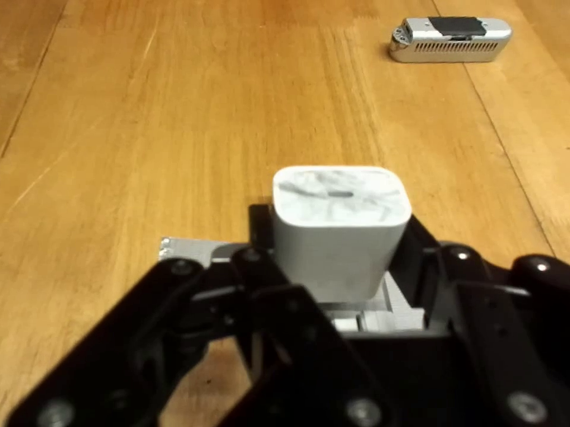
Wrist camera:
Seen from the camera, the surface at (92, 309) lies at a depth of 19.6 centimetres.
In this image, the depth of the surface at (467, 193) is roughly 26.7 centimetres.
Seen from the camera, the surface at (160, 102) lies at a depth of 28.2 centimetres.
Weighing the surface at (338, 229) against the surface at (189, 191) for camera distance, the nearer is the surface at (338, 229).
Relative to the camera, the surface at (338, 153) sits at a depth of 27.4 centimetres.
From the look of it, the surface at (129, 369) is 8.1 centimetres from the camera.
